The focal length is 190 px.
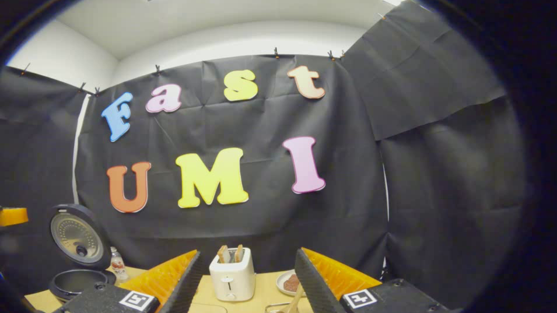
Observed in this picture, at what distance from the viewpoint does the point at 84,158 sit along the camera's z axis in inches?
26.46

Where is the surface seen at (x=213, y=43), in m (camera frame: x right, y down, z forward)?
(-0.504, -1.193, 1.336)

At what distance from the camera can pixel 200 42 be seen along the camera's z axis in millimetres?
1379

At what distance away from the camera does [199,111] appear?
976 millimetres

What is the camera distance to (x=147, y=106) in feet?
2.958

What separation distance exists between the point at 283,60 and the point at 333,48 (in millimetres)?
549

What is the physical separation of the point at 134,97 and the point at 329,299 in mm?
1353

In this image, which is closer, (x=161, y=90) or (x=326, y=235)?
(x=326, y=235)

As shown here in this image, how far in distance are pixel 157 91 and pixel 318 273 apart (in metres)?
1.287

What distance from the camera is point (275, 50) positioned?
1229 millimetres

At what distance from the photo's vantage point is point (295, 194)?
0.873m

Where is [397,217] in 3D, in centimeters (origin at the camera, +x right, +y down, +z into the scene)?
(64.8, 32.3, 79.8)

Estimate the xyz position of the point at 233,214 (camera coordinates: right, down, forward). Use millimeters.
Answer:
(-210, 311, 824)

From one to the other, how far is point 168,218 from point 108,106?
941 mm

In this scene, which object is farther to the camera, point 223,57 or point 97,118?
point 223,57

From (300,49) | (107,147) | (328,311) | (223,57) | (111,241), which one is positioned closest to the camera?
(328,311)

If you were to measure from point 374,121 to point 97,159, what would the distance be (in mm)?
1651

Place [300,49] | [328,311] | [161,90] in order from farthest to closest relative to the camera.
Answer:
[300,49] → [161,90] → [328,311]

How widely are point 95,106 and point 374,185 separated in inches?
71.86

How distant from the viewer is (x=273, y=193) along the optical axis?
2.857 ft

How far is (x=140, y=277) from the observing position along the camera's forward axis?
6.7cm

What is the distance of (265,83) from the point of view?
43.32 inches
